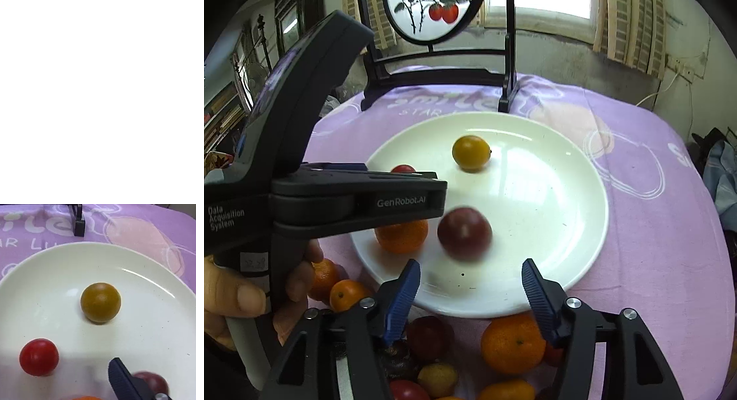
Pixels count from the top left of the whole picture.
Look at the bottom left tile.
Prompt: Tell me the distance from the viewpoint to the yellow-green fruit at column 100, row 302. (Unit: inches)
Response: 6.6 inches

Prompt: How far is the white plate at column 182, row 325 from where the picture was taken in inches?
Response: 8.5 inches

Prompt: Say which is nearer to the lens: the red tomato at column 39, row 357 or pixel column 87, row 230.
Response: the red tomato at column 39, row 357

Prompt: So how far is the white plate at column 182, row 325 from the yellow-green fruit at column 100, row 302 in inches?
Response: 4.8 inches

Prompt: which of pixel column 133, row 343 and pixel column 155, row 257 does the camera see from farther away
Response: pixel column 155, row 257

Prompt: Could you tell me how far apart pixel column 159, row 342 and the red tomato at column 39, row 357 really are in inches?
Response: 5.3 inches

Prompt: How much extra depth does pixel column 77, row 236 have over pixel column 59, row 373 in inches?
Response: 5.7 inches

Prompt: How far does the camera sit from pixel column 134, row 219 in inches?
Response: 14.1 inches

